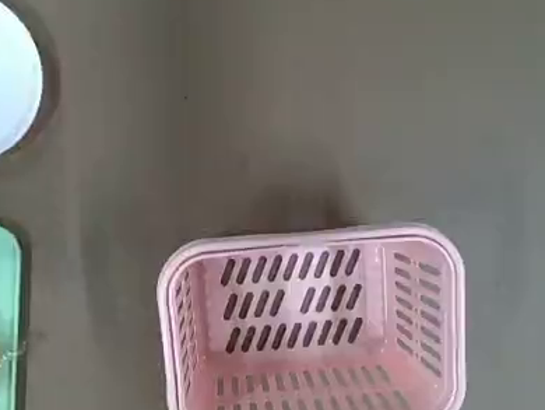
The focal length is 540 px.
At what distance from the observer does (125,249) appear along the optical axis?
613 mm

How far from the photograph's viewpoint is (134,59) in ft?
1.963

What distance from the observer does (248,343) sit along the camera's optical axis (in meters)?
0.637

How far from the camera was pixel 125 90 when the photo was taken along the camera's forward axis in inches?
23.61

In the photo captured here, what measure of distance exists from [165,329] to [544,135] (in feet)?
1.579

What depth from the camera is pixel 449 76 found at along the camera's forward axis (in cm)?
63.5

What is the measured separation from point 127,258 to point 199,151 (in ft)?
0.484

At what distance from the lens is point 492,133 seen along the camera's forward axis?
0.645 m

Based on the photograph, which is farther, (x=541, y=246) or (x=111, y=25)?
(x=541, y=246)

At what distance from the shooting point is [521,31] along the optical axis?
0.639 meters

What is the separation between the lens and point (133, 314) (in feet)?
2.032

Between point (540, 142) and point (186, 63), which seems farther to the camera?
point (540, 142)

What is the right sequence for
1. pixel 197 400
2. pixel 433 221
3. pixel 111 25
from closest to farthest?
pixel 197 400 → pixel 111 25 → pixel 433 221

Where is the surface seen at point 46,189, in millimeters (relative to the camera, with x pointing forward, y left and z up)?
(599, 257, 18)

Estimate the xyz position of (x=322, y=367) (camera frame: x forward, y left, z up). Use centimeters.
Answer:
(63.0, -5.7, -19.0)

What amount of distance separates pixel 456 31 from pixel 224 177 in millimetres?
304

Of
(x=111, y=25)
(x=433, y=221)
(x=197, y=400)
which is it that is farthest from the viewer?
(x=433, y=221)

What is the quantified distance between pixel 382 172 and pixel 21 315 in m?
0.451

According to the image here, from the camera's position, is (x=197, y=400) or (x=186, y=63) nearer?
(x=197, y=400)

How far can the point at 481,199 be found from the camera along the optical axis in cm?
65.0

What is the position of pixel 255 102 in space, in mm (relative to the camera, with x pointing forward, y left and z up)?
(615, 21, 114)

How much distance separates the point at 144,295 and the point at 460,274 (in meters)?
0.342

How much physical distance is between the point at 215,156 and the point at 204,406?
272 mm
